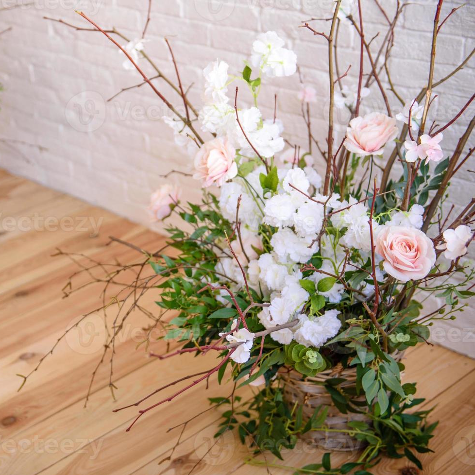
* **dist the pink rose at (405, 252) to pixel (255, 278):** 1 foot
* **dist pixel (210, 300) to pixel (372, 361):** 1 foot
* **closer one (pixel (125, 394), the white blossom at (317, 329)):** The white blossom at (317, 329)
